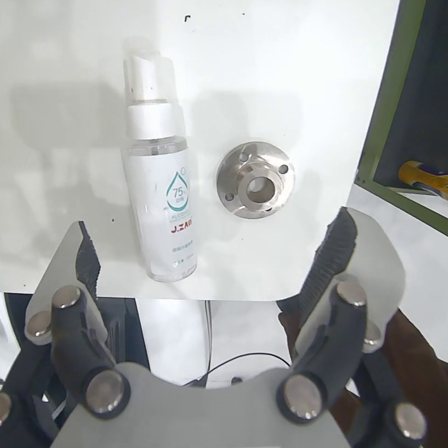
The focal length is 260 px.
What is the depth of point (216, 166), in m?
0.187
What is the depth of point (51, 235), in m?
0.209
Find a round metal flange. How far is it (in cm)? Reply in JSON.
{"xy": [254, 176], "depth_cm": 17.0}
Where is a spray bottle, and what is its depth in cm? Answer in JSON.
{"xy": [155, 159], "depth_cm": 14.9}
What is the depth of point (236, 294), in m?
0.236
